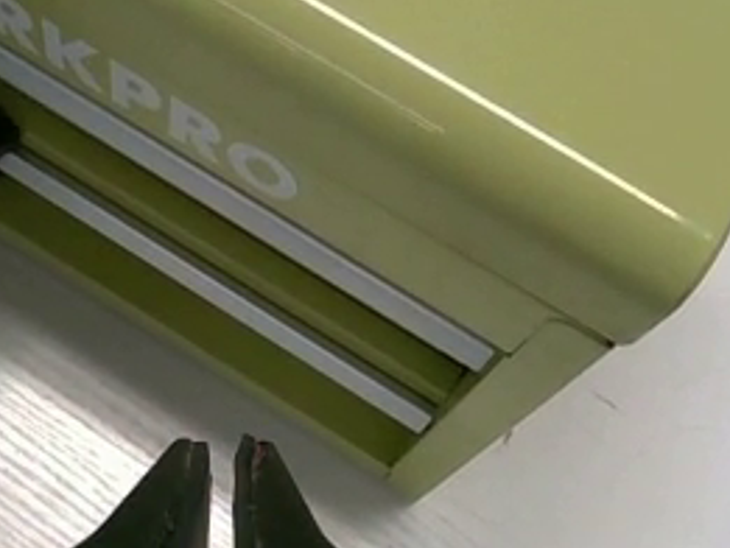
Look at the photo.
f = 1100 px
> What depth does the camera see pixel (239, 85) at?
It's roughly 0.217 metres from the lens.
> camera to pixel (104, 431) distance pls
Estimated at 0.371 metres.
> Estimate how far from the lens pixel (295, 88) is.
Its depth is about 0.209 metres.
